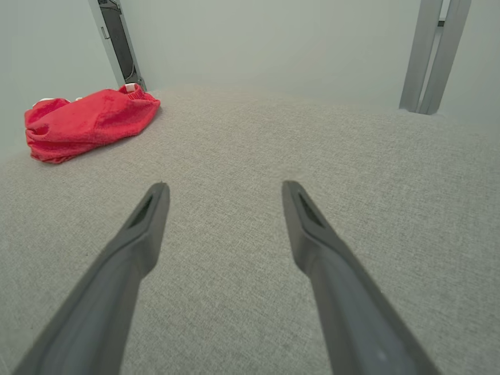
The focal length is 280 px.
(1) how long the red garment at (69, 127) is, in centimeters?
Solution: My estimate is 18.2 cm.
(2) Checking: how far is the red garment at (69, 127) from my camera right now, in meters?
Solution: About 0.379 m.
